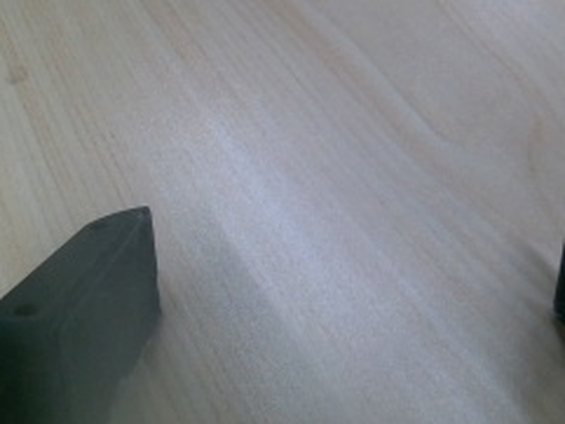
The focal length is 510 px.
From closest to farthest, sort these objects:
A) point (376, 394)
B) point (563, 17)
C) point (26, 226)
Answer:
point (376, 394)
point (26, 226)
point (563, 17)

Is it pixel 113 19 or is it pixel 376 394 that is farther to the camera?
pixel 113 19

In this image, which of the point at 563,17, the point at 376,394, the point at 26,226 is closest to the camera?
the point at 376,394

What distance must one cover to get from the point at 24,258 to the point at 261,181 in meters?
0.053

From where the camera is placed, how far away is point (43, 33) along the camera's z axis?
144mm

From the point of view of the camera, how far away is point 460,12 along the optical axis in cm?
14.0

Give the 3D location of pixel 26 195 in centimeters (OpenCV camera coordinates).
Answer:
(-5.8, -0.4, 11.9)

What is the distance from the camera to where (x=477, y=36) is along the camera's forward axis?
13.5 cm

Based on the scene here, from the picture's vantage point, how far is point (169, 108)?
0.424 ft

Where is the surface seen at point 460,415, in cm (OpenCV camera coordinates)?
(3.3, 3.7, 9.1)

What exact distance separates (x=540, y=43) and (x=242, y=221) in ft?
0.308

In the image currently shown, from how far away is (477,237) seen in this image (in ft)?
0.352

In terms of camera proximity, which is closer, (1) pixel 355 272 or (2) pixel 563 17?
(1) pixel 355 272

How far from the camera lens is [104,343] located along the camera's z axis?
7.3cm

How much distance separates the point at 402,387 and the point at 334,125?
0.062 metres

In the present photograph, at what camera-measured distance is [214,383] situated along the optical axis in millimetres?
97

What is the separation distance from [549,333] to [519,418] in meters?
0.018

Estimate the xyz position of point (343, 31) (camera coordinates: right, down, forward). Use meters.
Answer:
(0.017, -0.050, 0.139)

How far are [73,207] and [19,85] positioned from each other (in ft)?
0.140

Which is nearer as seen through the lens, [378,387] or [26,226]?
[378,387]

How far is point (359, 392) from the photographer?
0.094 m

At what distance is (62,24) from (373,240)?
107 millimetres

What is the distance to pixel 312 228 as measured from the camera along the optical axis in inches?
4.37
